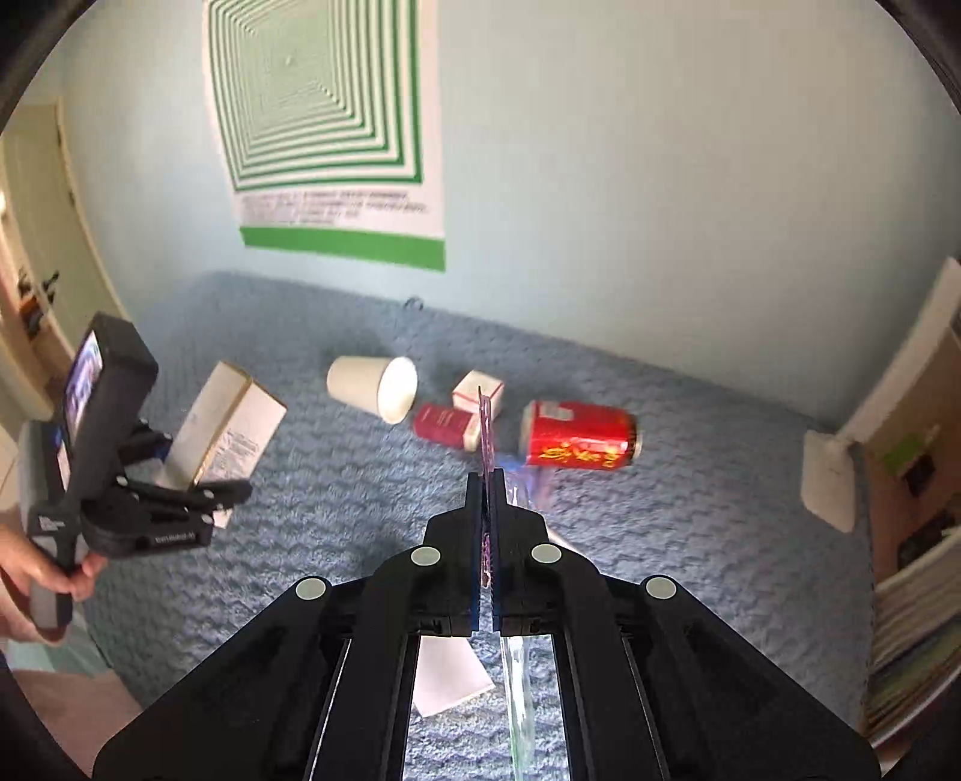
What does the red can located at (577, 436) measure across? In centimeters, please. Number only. 6.3
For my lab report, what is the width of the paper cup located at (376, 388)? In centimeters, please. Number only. 6.2
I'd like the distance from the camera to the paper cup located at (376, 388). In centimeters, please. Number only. 36.5
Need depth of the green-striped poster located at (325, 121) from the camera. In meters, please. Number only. 0.374
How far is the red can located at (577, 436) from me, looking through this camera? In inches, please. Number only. 13.0
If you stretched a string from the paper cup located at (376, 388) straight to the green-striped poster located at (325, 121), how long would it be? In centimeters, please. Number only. 39.0
